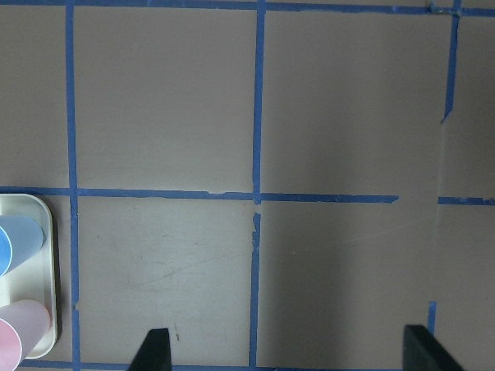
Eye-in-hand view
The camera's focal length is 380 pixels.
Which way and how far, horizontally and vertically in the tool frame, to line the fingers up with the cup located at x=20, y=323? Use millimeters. Left: 289 millimeters / down: 120 millimeters.
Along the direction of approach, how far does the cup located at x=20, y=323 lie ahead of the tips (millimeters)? 268 millimeters.
